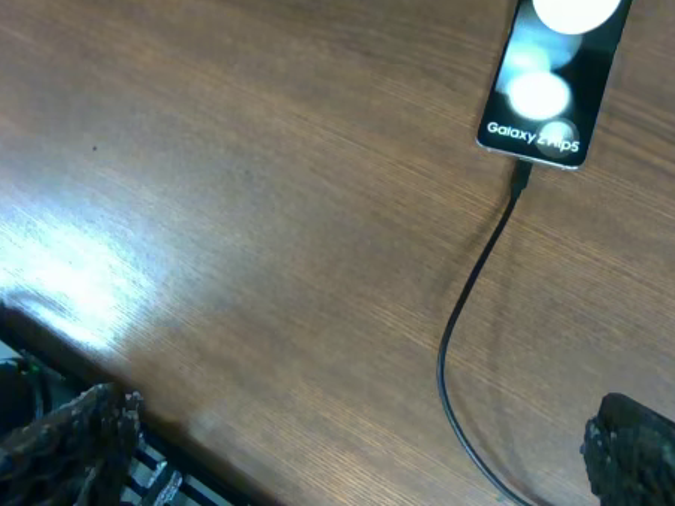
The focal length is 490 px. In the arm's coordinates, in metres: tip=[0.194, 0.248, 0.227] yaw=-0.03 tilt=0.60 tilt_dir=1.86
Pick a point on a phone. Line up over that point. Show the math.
Phone: pixel (538, 124)
Going straight down, the gripper lands at: (442, 336)
Error right in the image ~ 0.066 m
Error up in the image ~ 0.141 m
Image right, in the arm's axes = (cos(yaw), sin(yaw)) = (cos(-0.03), sin(-0.03)) = (1.000, -0.030)
Image up, in the arm's axes = (-sin(yaw), cos(yaw)) = (0.030, 1.000)
Move = error right * image right + error up * image up = 0.066 * (1.000, -0.030) + 0.141 * (0.030, 1.000) = (0.070, 0.139) m
Goal = tip + move = (0.194, 0.248) + (0.070, 0.139) = (0.264, 0.387) m
Length of the move = sqrt(0.070**2 + 0.139**2) = 0.156 m
Lined up already (within 0.02 m)? 0.156 >= 0.02, so no
